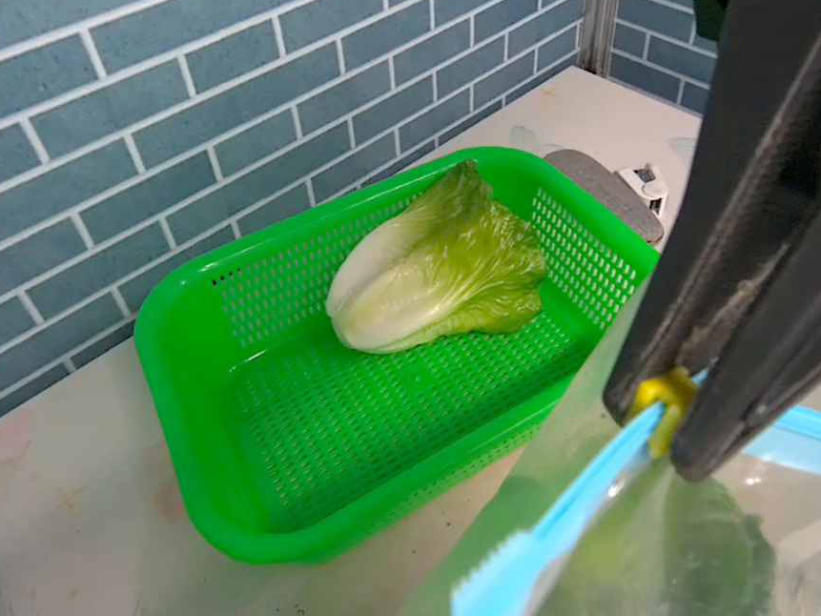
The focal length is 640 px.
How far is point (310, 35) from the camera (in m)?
0.601
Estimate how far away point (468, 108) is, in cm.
81.4
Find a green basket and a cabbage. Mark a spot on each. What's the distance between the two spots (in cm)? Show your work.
Green basket: pixel (314, 435), depth ≈ 51.2 cm
Cabbage: pixel (447, 272), depth ≈ 51.5 cm
Difference in the image plane ≈ 16.1 cm
Depth difference = 51.5 - 51.2 = 0.3 cm
Distance = sqrt(difference in the image plane^2 + depth difference^2) = sqrt(16.1^2 + 0.3^2) = 16.1 cm
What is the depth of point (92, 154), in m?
0.511
